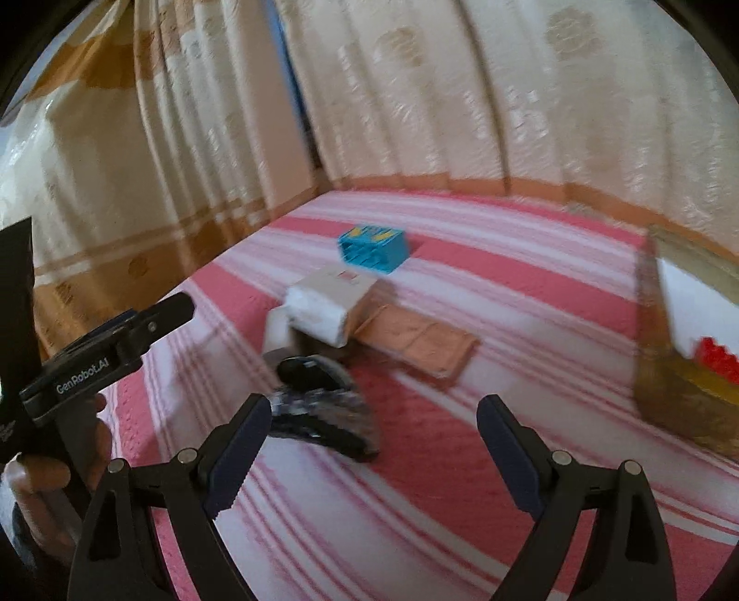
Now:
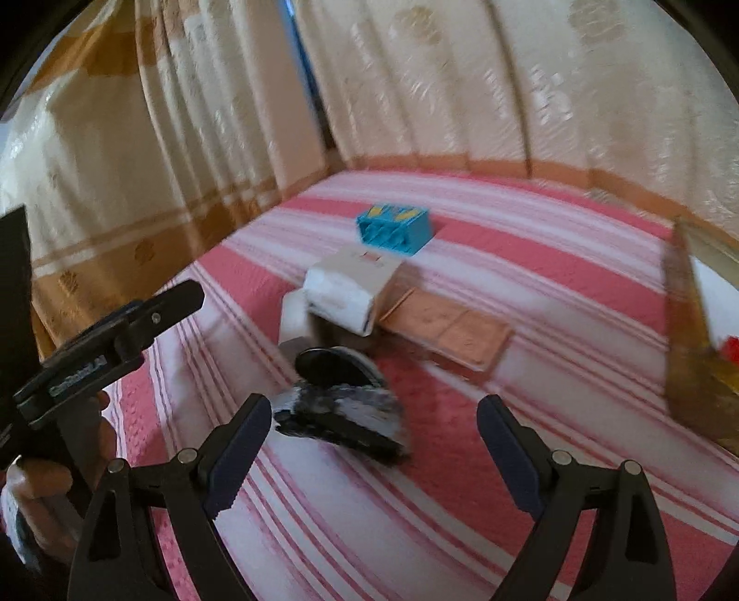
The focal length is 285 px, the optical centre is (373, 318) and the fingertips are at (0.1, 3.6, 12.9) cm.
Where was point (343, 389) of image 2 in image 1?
[318, 393]
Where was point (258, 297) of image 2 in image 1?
[246, 312]
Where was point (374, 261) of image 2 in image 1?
[350, 279]
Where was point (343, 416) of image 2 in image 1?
[316, 416]
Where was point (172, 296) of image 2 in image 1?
[166, 307]
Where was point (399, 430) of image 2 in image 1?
[370, 431]
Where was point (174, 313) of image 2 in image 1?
[168, 322]
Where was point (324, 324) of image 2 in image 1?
[304, 337]
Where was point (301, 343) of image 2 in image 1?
[283, 353]
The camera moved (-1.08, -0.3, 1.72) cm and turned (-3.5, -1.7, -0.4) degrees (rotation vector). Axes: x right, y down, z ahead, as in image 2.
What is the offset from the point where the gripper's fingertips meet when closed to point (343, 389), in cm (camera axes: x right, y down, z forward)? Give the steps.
Match in image 1: (318, 393)
Lens distortion: too large to triangulate
Depth: about 13.1 cm
Right of the camera = (x - centre x) * depth / focal length = (343 - 373) * 13.1 / 285 = -1.4 cm
Down from the camera = (y - centre y) * depth / focal length = (389 - 318) * 13.1 / 285 = 3.3 cm
Offset = (right, down, depth) - fingertips = (-1.4, 3.3, 13.1) - (0.1, 3.6, 12.9) = (-1.5, -0.3, 0.2) cm
Would closing now pinch that exact spot? yes
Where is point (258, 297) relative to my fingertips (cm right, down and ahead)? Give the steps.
Match in image 1: (246, 312)
Lens distortion: small
Corrected for the turn = (246, 312) rotated by (3.5, 1.7, 0.4) degrees = (256, 294)
Parallax in y = 294 - 297 = -3 px, too small to triangulate
Depth: about 26.2 cm
Right of the camera: about -11.2 cm
Down from the camera: about -2.1 cm
Offset = (right, down, depth) - fingertips = (-11.2, -2.1, 26.2) - (0.1, 3.6, 12.9) = (-11.3, -5.7, 13.3) cm
Would closing now pinch that exact spot? no
